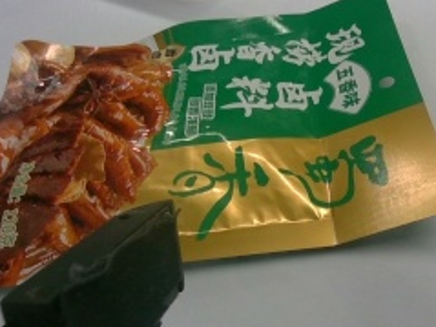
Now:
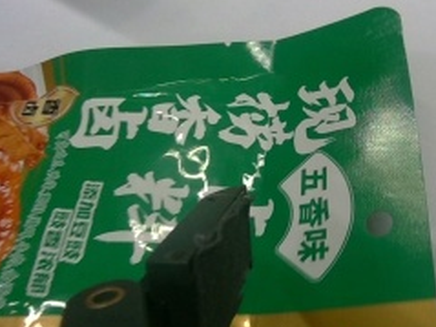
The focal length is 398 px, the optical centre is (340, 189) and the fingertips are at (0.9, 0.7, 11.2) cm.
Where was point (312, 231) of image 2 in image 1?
[349, 94]
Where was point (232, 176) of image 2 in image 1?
[295, 77]
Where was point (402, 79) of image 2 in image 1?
[389, 20]
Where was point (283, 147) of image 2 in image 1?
[322, 62]
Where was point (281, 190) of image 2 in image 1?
[326, 81]
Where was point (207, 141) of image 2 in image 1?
[276, 62]
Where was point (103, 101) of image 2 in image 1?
[204, 46]
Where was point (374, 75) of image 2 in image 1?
[372, 21]
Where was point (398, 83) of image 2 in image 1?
[387, 22]
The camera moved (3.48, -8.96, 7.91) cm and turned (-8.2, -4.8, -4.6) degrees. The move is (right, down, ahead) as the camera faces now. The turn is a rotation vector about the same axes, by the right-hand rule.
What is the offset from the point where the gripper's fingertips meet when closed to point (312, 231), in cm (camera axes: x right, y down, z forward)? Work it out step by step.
In image 1: (349, 94)
Lens distortion: small
Without the rotation = (349, 94) rotated by (8.2, 4.8, 4.6) degrees = (394, 33)
Shift in y = 33 − 231 = -198 px
Pixels from centre = 33 − 189 = -156 px
Depth = (focal length × move down − pixels from centre × move ahead) / shift = (398 × (-8.96) − (-156) × 7.91) / (-198) = (-3566.08 − (-1233.96)) / (-198) = -2332.12 / (-198) = 11.8 cm
Right of the camera = (x − centre x) × depth / focal length = (312 − 340) × 11.8 / 398 = -0.8 cm
Down from the camera = (y − centre y) × depth / focal length = (231 − 189) × 11.8 / 398 = 1.2 cm
From the fingertips = (right, down, depth) − fingertips = (-0.8, 1.2, 11.8) − (0.9, 0.7, 11.2) = (-1.7, 0.5, 0.6) cm
Would the fingertips close on that exact spot? yes
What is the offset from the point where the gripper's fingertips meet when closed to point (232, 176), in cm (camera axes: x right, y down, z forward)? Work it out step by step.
In image 1: (295, 77)
Lens distortion: small
Without the rotation = (295, 77) rotated by (8.2, 4.8, 4.6) degrees = (339, 11)
Shift in y = 11 − 176 = -165 px
Pixels from centre = 11 − 189 = -178 px
Depth = (focal length × move down − pixels from centre × move ahead) / shift = (398 × (-8.96) − (-178) × 7.91) / (-165) = (-3566.08 − (-1407.98)) / (-165) = -2158.1 / (-165) = 13.1 cm
Right of the camera = (x − centre x) × depth / focal length = (232 − 340) × 13.1 / 398 = -3.6 cm
Down from the camera = (y − centre y) × depth / focal length = (176 − 189) × 13.1 / 398 = -0.4 cm
From the fingertips = (right, down, depth) − fingertips = (-3.6, -0.4, 13.1) − (0.9, 0.7, 11.2) = (-4.5, -1.1, 1.9) cm
Would the fingertips close on that exact spot? no
